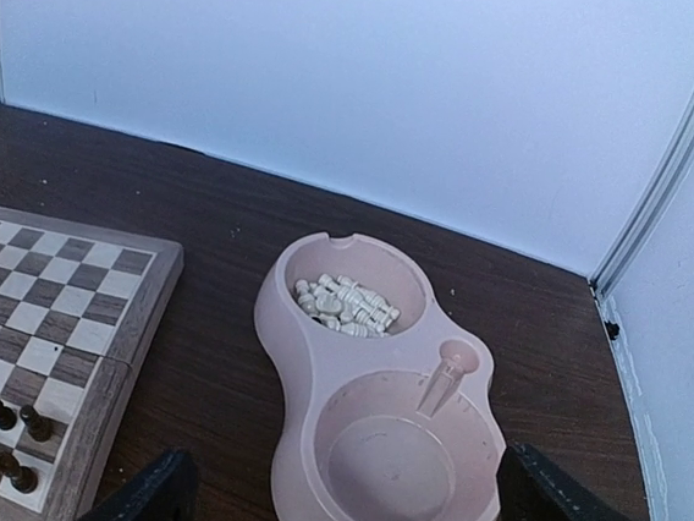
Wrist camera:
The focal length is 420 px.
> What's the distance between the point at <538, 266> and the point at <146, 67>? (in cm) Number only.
64.8
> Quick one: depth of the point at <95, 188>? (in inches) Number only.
17.5
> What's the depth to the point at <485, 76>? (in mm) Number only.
459
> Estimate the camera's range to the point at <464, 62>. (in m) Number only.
0.455
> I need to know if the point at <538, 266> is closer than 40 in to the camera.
yes
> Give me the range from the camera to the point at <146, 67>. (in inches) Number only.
21.1
